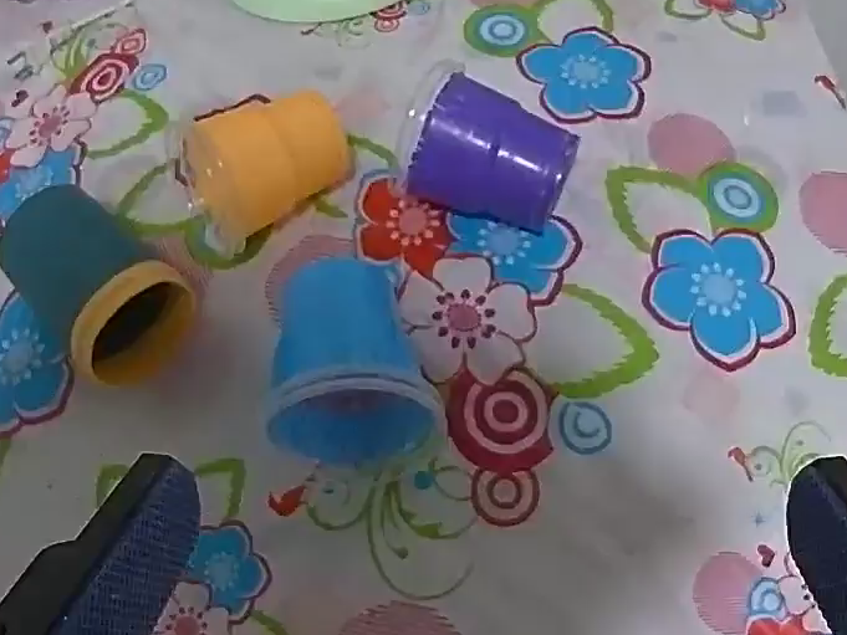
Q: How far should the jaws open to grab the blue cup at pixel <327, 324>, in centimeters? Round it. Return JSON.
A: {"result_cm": 6}
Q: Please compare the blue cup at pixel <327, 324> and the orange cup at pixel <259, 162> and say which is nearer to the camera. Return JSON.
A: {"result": "blue cup"}
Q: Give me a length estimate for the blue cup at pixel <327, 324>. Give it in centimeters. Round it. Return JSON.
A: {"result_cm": 9}
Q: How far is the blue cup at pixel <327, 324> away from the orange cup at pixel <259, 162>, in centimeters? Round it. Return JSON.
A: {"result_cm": 11}
